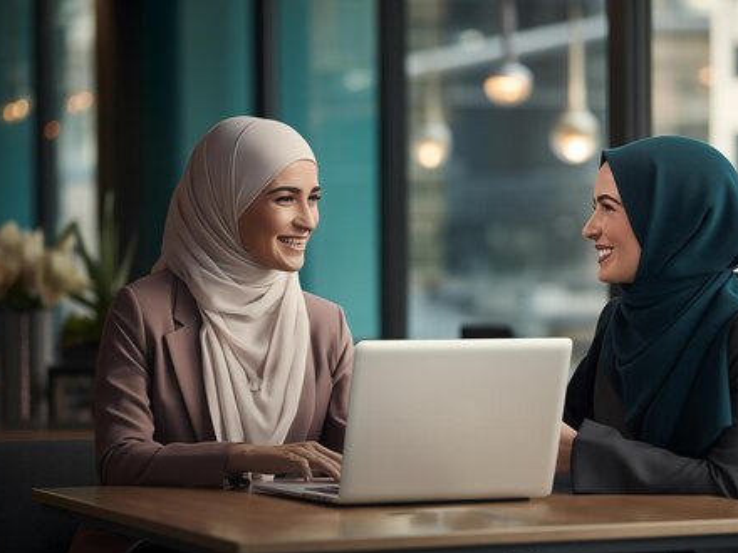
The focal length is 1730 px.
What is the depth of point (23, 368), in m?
5.164
